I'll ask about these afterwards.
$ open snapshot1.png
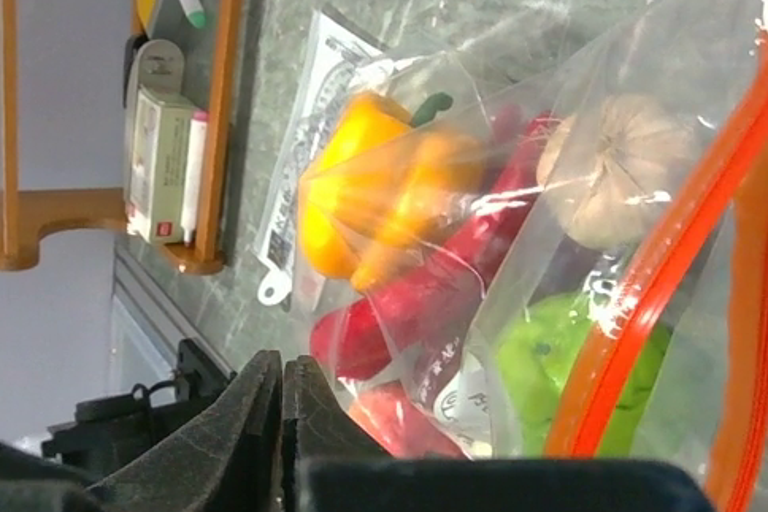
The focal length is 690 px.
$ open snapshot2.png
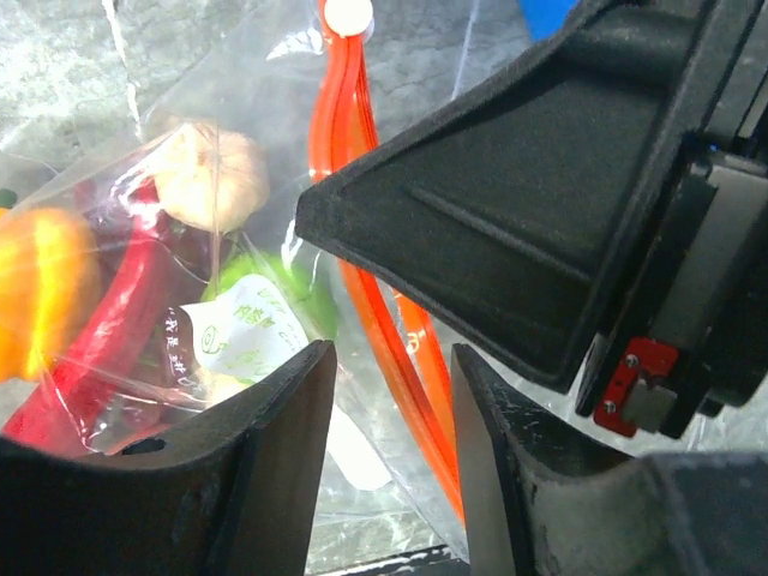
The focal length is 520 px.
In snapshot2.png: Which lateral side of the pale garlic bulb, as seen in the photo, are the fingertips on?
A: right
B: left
A: right
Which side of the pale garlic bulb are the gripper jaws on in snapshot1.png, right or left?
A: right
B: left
B: left
